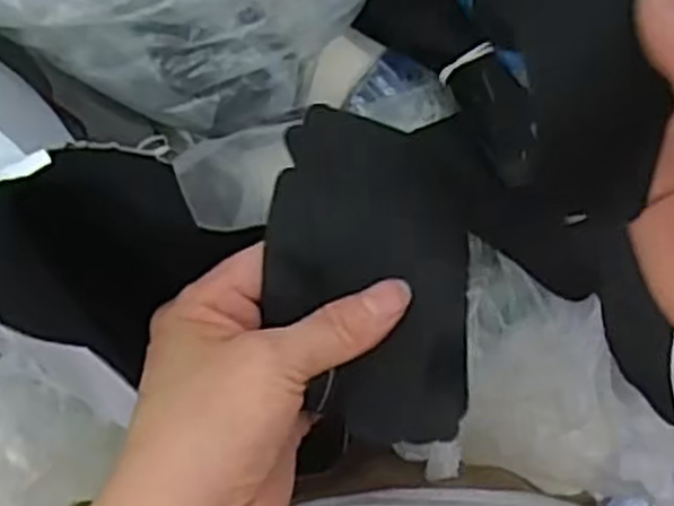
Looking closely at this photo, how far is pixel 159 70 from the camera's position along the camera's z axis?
399mm

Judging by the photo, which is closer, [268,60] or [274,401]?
[274,401]

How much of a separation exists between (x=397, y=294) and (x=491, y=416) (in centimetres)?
13.9

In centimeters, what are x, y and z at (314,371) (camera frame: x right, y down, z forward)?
(-0.7, 3.9, 28.9)

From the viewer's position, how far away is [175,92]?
405mm

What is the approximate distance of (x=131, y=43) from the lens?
393mm

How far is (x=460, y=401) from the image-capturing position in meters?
0.320

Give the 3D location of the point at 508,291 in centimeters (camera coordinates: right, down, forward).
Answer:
(8.3, 1.9, 42.9)

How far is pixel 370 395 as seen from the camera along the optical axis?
31.7 centimetres

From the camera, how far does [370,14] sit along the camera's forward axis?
432mm

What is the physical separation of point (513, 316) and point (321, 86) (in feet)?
0.485

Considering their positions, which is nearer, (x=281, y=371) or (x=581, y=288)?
(x=281, y=371)

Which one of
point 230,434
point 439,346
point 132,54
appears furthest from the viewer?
point 132,54

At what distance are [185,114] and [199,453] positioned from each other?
196 mm

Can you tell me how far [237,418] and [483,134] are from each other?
219mm

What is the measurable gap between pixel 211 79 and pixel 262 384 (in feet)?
0.586

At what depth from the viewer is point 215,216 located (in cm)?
42.1

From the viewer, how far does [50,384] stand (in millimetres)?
436

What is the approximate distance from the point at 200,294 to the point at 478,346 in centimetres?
16.1

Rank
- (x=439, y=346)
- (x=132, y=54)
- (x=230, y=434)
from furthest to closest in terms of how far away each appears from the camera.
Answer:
(x=132, y=54) → (x=439, y=346) → (x=230, y=434)

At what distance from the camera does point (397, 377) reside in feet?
1.036

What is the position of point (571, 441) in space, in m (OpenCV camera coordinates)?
(0.111, 0.089, 0.418)
